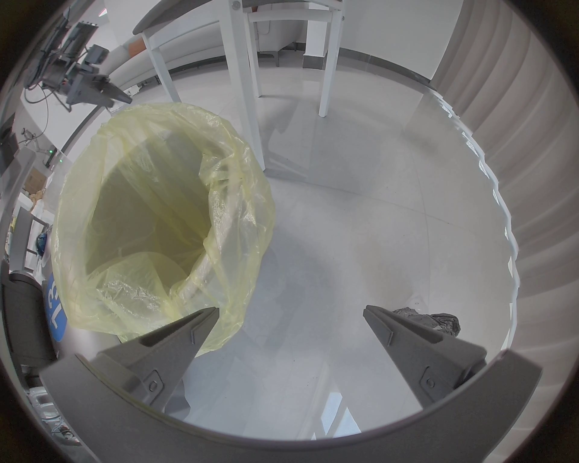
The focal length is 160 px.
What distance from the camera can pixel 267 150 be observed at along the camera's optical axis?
437mm

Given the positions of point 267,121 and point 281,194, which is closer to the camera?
point 281,194

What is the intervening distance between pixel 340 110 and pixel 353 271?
630mm

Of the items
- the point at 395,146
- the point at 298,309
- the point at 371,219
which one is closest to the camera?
the point at 298,309

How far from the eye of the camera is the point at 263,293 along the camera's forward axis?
1.008 feet

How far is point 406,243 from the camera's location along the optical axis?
1.098 feet

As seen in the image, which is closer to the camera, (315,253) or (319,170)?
(315,253)

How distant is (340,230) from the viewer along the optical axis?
0.35m

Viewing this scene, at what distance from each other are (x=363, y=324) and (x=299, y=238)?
0.760 feet

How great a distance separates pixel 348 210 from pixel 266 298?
276 mm

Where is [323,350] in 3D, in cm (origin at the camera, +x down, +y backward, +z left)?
(24.0, -26.8, -6.8)

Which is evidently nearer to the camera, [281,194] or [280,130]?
[281,194]

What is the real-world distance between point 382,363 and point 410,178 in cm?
52.1

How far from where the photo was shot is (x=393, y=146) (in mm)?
458

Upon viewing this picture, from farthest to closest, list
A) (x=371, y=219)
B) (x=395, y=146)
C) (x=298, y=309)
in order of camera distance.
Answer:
(x=395, y=146) > (x=371, y=219) > (x=298, y=309)

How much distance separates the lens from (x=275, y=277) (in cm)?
31.7

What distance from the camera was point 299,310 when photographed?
295 mm

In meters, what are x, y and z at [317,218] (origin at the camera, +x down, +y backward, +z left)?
(-0.033, -0.358, -0.066)

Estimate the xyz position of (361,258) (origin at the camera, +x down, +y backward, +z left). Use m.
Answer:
(0.057, -0.326, -0.159)

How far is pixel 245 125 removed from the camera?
0.889 ft

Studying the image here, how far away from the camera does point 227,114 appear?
1.732ft

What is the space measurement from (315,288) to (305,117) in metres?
0.58

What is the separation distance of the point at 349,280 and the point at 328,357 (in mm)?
168
